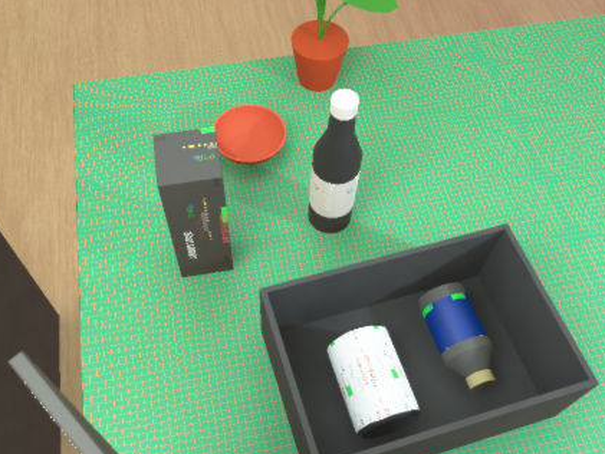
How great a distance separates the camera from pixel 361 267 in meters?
0.714

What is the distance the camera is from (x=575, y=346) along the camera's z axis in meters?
0.673

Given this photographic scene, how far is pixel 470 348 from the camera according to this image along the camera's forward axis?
0.729 metres

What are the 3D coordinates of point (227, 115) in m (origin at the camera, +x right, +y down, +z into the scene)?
(-0.111, -0.165, 0.943)

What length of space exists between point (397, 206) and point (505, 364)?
0.257 m

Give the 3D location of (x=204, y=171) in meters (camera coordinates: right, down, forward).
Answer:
(-0.103, -0.058, 0.667)

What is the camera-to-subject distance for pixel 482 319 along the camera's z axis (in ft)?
2.667

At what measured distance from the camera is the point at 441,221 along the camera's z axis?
0.892 metres

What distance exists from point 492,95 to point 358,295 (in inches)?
17.56

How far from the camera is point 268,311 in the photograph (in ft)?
2.231

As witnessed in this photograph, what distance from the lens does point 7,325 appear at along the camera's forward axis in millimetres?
1266

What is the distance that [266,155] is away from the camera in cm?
93.4

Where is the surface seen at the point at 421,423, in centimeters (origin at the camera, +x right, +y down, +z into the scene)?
(13.8, 22.7, 74.0)

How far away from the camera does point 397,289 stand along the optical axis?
2.623ft
